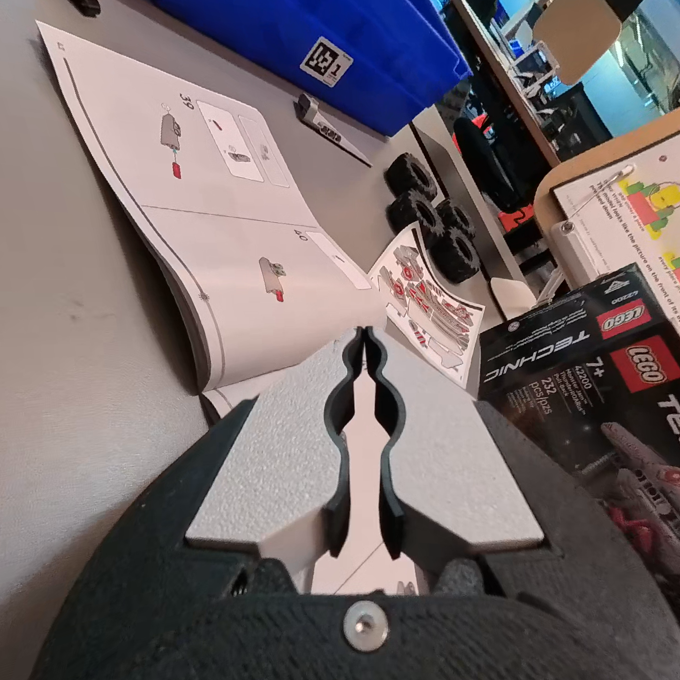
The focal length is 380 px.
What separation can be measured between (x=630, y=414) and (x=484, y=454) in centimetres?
23.2

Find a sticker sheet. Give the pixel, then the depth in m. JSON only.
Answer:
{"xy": [431, 302], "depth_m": 0.337}

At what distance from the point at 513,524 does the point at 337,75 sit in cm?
39.5

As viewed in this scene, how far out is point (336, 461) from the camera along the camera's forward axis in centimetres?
7.7

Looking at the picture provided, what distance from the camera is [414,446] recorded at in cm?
8.0

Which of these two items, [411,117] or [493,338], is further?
[411,117]

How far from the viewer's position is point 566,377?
263mm

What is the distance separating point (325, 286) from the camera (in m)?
0.209

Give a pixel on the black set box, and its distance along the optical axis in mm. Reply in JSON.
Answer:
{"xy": [636, 400], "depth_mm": 234}

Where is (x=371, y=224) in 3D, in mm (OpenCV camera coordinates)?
(29, -97, 327)

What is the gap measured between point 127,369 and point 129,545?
95 millimetres

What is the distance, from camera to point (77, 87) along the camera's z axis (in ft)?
0.625

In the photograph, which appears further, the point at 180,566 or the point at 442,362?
the point at 442,362

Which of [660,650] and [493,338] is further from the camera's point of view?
[493,338]

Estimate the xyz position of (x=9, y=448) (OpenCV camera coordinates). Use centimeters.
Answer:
(-9.4, 3.2, 11.4)

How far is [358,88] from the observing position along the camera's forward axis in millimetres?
373

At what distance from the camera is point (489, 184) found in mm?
2193

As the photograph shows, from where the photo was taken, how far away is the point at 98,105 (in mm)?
194

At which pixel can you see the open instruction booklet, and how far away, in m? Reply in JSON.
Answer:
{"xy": [187, 185], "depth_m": 0.205}

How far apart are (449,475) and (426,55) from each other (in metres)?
0.409
